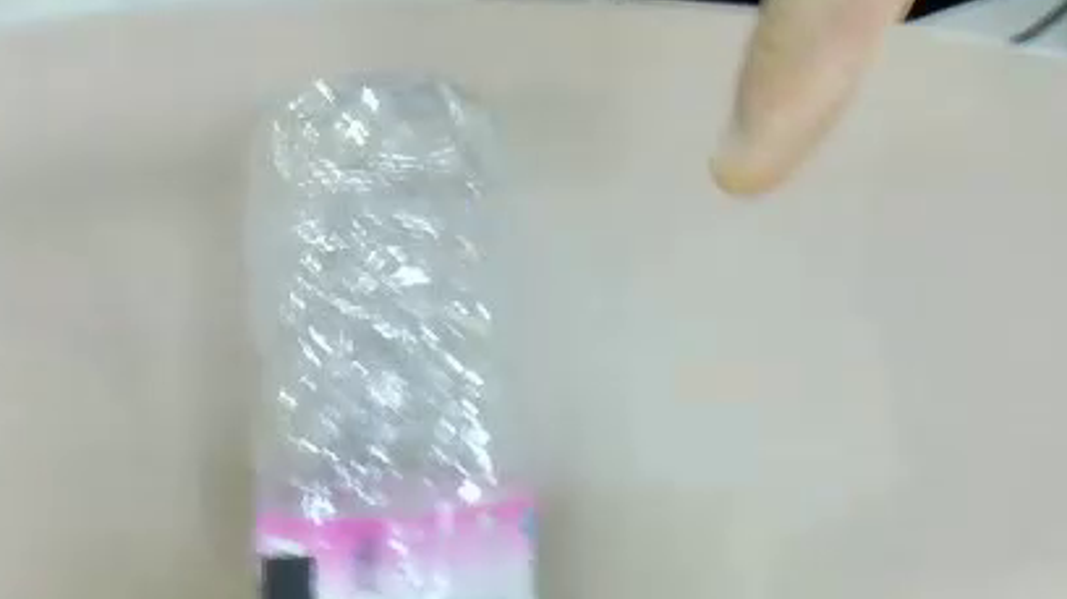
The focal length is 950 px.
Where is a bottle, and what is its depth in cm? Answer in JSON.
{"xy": [393, 513], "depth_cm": 16.8}
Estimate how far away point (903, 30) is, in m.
0.23
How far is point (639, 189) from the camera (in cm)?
22.0
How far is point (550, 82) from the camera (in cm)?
21.4
